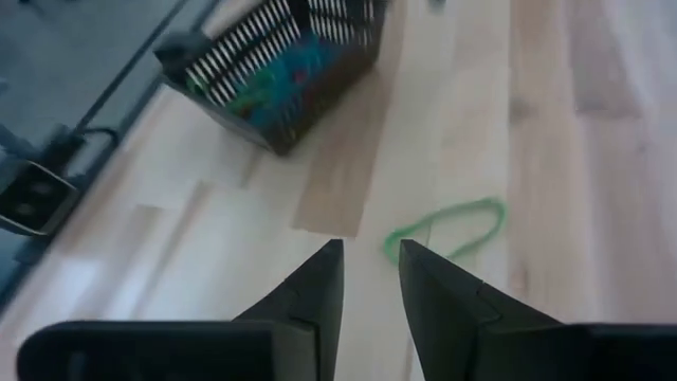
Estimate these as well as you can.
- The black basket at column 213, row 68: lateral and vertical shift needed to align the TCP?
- 11.5 centimeters to the left, 5.3 centimeters up
